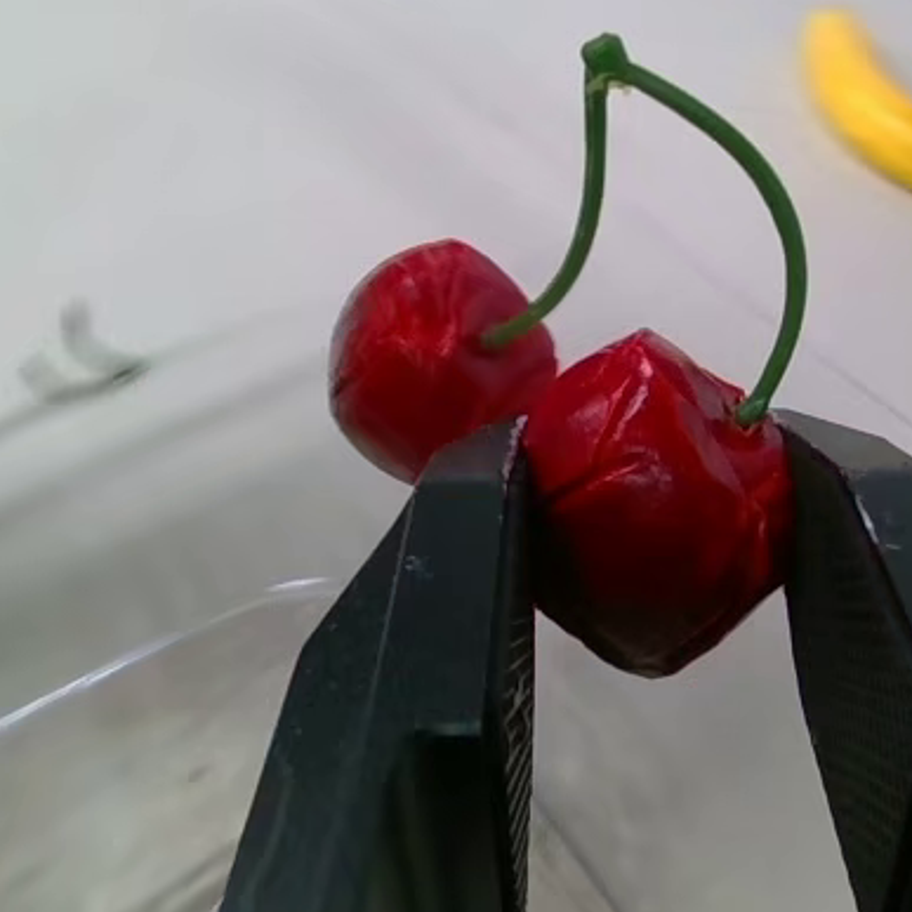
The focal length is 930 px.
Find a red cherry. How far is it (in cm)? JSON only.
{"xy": [415, 380], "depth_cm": 10.2}
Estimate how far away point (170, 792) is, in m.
0.231
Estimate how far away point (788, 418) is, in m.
0.093
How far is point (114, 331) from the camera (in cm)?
34.2
